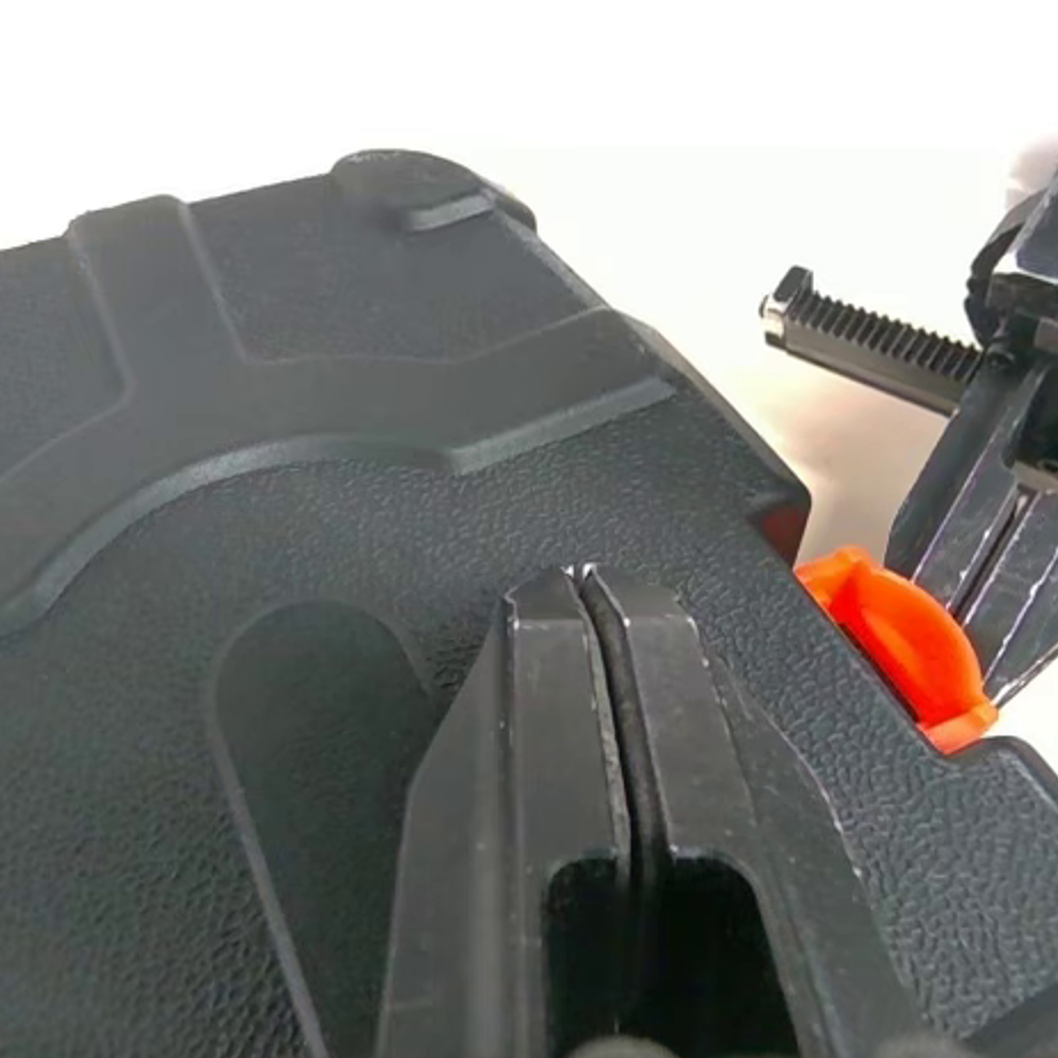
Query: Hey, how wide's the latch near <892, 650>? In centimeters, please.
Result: 1.0
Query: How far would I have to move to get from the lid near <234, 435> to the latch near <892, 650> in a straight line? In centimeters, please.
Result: 9.1
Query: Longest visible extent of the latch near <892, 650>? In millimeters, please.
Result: 27
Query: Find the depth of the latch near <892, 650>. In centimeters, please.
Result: 10.7
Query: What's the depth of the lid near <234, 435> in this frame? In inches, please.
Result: 5.0
